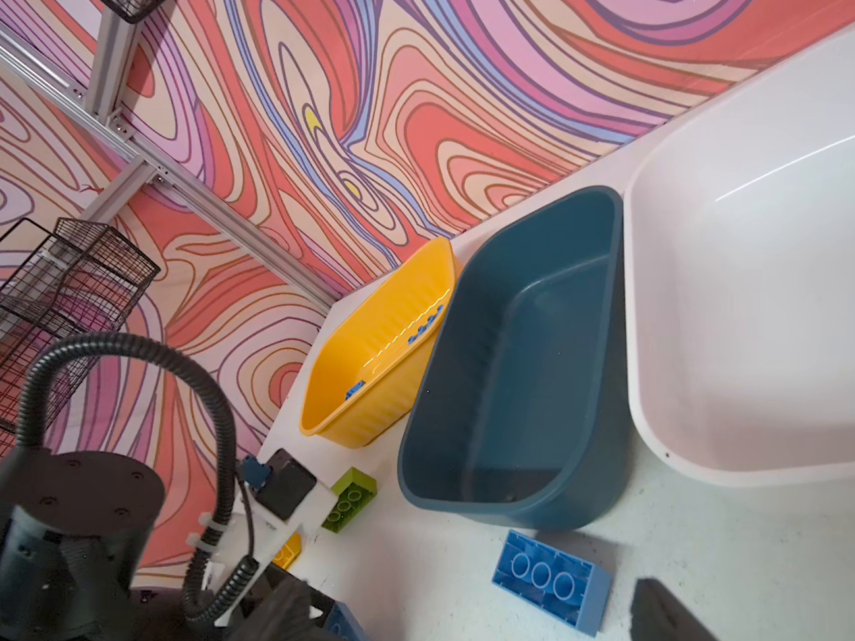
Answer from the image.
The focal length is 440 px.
### If you faced the camera, which of your ears, right or left, would be nearer to the blue lego at (562, 584)?
left

### If a robot correctly reported which side of the studs-up green brick at (355, 487) the blue lego at (562, 584) is on, what did it report, right or left?
right

